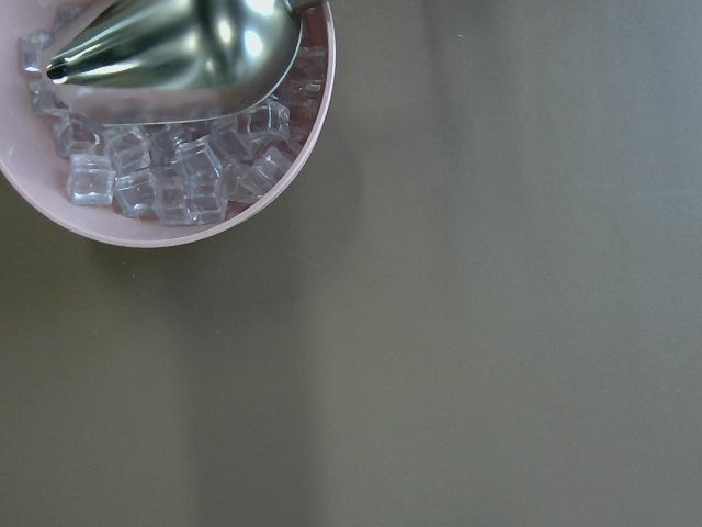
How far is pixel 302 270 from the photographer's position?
36.0cm

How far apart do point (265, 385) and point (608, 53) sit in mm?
332

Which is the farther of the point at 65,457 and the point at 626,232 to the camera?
the point at 65,457

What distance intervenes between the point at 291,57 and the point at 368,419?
24.0 cm

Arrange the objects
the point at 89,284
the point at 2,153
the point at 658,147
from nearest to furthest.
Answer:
1. the point at 2,153
2. the point at 658,147
3. the point at 89,284

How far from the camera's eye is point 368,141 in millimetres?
358

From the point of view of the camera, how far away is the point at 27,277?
37.3cm

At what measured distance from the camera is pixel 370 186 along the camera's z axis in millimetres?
358

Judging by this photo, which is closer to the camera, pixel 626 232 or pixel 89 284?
pixel 626 232

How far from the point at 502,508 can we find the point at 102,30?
385 mm

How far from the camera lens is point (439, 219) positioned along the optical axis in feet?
1.163

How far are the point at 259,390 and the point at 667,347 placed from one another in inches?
11.14

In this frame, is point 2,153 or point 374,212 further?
point 374,212

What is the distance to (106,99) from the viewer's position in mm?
282

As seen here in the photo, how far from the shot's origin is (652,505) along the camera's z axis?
34.4 centimetres

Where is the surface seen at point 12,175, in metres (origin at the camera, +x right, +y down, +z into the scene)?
(-0.187, -0.048, 0.279)

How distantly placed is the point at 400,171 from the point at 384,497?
0.751 feet

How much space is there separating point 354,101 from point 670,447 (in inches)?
12.67

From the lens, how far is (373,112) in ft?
1.174

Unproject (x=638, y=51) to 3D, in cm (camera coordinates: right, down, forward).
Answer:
(19.7, -14.5, 34.7)

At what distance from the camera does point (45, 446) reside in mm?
372

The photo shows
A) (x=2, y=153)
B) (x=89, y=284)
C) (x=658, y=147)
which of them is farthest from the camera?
(x=89, y=284)

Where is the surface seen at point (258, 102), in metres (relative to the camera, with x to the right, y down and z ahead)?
(-0.051, -0.086, 0.276)
